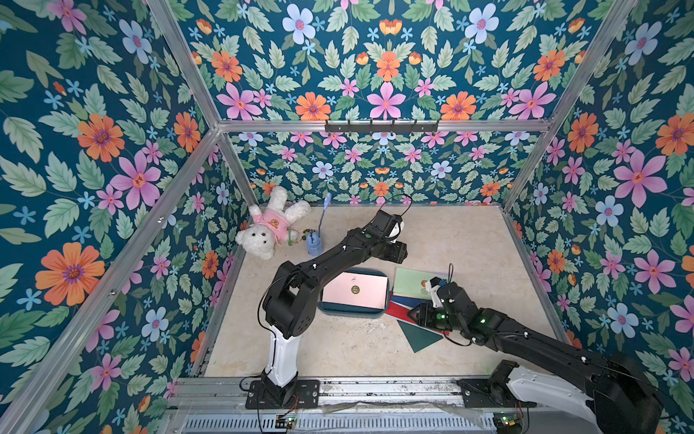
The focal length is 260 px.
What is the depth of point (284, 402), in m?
0.661
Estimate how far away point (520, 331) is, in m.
0.555
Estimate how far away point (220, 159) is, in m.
1.012
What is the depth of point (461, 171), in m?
1.129
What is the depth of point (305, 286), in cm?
50.1
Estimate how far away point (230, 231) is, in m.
1.087
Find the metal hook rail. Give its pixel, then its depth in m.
(348, 128), 0.933 m
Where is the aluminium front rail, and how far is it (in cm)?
(197, 405), 77.1 cm
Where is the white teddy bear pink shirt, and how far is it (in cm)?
(268, 228), 103.2 cm
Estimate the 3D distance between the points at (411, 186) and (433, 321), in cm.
64.4
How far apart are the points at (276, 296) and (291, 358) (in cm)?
18.7
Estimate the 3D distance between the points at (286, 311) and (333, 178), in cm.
74.0
